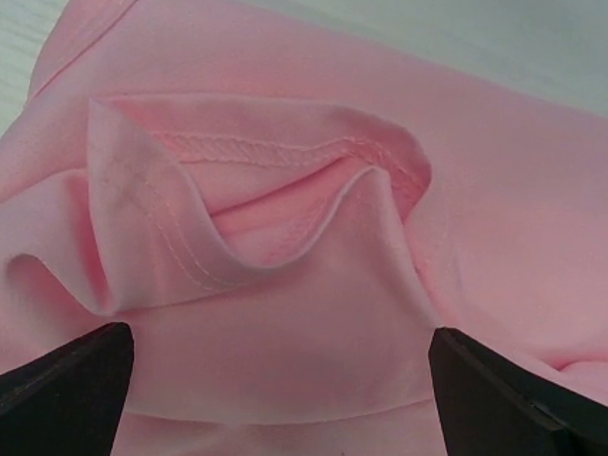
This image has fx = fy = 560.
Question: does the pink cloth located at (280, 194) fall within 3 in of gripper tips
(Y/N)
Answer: Y

